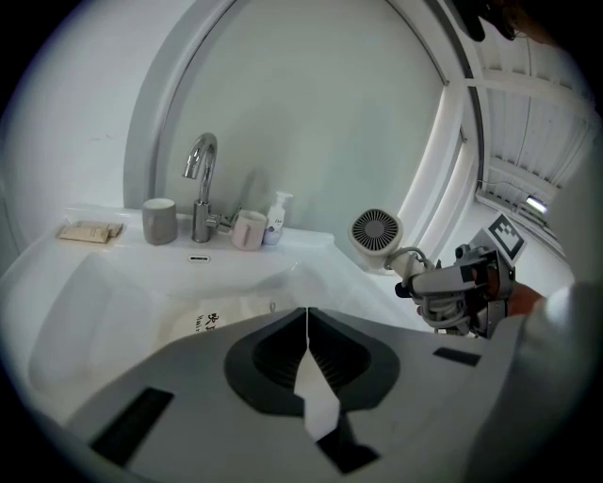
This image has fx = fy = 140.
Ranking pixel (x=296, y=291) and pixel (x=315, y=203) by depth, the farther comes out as pixel (x=315, y=203).
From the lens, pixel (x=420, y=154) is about 0.874 meters away.
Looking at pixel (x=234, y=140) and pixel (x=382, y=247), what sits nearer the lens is pixel (x=382, y=247).
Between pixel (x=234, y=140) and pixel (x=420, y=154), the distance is 1.340 meters.
